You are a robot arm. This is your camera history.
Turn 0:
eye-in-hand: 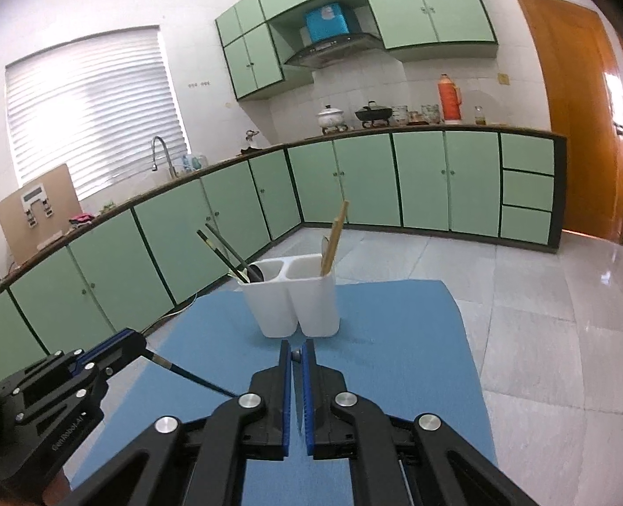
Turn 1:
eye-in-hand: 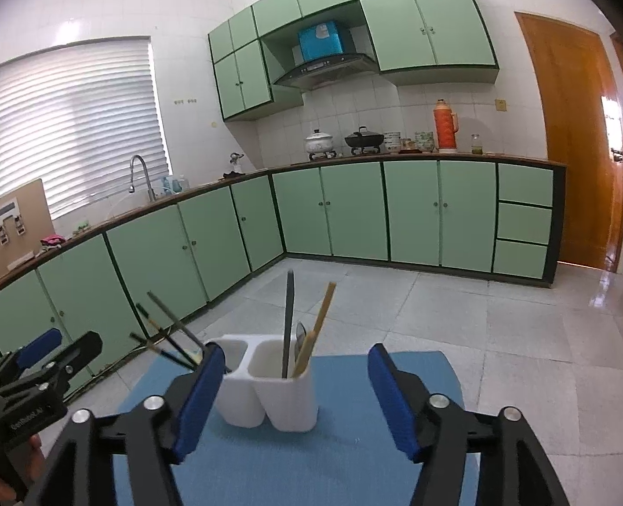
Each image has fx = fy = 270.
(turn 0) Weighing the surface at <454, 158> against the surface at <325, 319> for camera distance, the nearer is the surface at <325, 319>.
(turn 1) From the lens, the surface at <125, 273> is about 1.22 meters away.
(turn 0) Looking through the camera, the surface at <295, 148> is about 2.15 meters away.
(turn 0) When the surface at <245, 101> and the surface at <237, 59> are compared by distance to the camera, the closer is the surface at <237, 59>.
